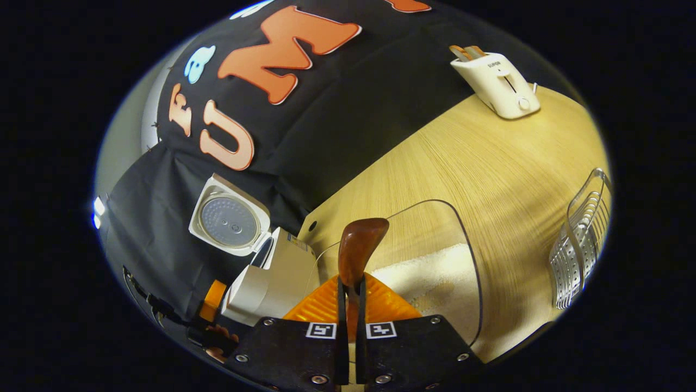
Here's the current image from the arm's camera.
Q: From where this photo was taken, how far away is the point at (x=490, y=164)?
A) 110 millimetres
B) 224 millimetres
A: B) 224 millimetres
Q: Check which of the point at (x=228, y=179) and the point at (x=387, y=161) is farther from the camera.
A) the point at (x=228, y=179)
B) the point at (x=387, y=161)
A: A) the point at (x=228, y=179)
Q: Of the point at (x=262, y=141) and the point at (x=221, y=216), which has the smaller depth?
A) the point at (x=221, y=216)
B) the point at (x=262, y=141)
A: A) the point at (x=221, y=216)
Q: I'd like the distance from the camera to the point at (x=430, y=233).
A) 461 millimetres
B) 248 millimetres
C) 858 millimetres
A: B) 248 millimetres
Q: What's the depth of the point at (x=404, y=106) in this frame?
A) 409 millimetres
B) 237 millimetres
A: A) 409 millimetres
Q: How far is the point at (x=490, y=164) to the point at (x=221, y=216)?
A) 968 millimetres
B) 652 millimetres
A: B) 652 millimetres
